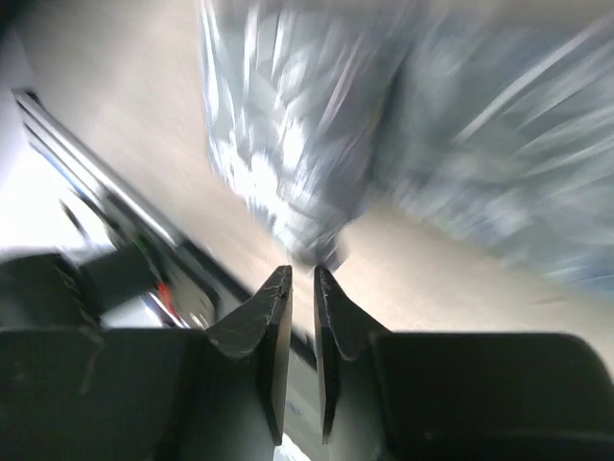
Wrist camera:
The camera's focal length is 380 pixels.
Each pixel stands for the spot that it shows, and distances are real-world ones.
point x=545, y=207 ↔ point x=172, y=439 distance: 12.9 centimeters
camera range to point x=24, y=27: 37.6 centimeters
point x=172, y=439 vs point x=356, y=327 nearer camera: point x=172, y=439
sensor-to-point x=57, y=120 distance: 42.1 centimeters
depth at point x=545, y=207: 12.2 centimeters
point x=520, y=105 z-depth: 11.6 centimeters
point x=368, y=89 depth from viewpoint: 10.9 centimeters
